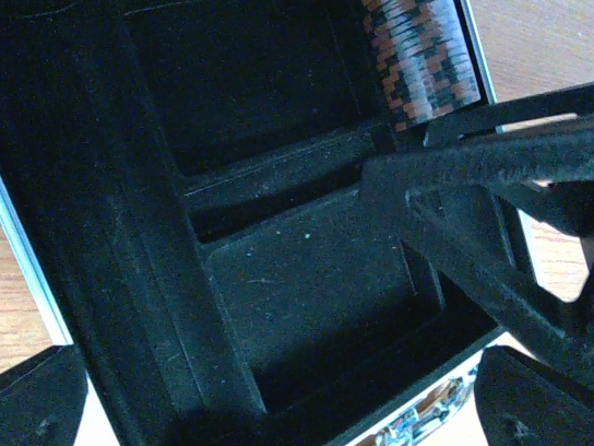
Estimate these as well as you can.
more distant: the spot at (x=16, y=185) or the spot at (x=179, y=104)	The spot at (x=179, y=104)
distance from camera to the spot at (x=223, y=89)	16.8 centimetres
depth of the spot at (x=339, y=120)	19.0 centimetres
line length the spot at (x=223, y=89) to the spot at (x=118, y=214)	6.4 centimetres
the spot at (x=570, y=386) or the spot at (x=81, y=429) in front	The spot at (x=570, y=386)
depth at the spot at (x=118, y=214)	14.5 centimetres
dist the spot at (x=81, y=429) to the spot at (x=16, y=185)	9.2 centimetres
